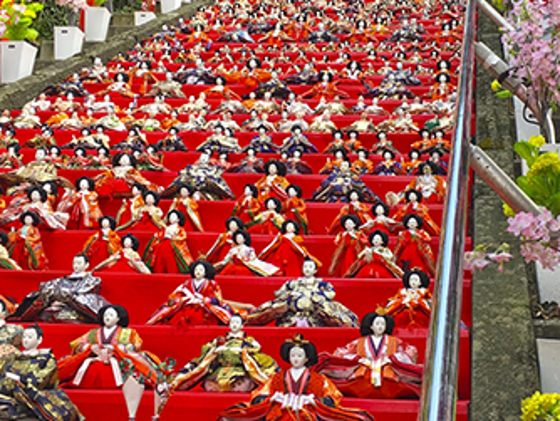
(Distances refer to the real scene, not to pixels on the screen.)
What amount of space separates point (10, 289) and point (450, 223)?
11.9ft

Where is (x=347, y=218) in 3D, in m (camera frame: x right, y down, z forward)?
(0.39, 0.05, 4.96)

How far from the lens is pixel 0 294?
15.4ft

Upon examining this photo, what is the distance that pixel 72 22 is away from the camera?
11016 mm

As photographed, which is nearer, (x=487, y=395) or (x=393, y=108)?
(x=487, y=395)

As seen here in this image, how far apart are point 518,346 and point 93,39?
9.20 meters

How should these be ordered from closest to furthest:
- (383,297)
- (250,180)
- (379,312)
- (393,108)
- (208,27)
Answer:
(379,312)
(383,297)
(250,180)
(393,108)
(208,27)

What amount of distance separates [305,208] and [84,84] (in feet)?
16.3

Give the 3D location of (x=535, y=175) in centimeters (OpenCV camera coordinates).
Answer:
(98, -13, 324)

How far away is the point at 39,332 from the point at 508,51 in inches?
118

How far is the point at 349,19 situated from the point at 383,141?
7.00 metres

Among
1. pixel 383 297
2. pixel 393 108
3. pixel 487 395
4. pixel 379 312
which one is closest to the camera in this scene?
pixel 487 395

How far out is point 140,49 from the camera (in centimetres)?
1136

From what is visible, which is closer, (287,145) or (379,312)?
(379,312)

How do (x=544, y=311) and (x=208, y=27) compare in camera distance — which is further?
(x=208, y=27)

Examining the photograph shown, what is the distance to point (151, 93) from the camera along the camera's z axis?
30.8 ft

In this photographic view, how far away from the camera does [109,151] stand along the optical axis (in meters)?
6.88

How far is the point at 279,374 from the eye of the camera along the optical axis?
3277 mm

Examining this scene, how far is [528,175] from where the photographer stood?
3259 mm

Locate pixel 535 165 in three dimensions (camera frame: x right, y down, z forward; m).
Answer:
(0.98, -0.17, 3.24)

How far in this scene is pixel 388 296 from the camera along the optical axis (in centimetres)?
431

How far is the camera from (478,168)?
274 cm

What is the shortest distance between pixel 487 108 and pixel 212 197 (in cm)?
223
